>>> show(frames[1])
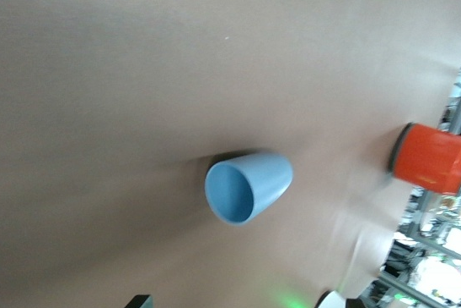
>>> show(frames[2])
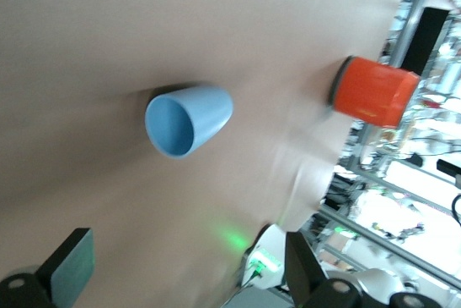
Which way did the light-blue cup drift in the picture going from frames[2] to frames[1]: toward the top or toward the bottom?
Toward the bottom
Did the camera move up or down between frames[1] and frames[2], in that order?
Down
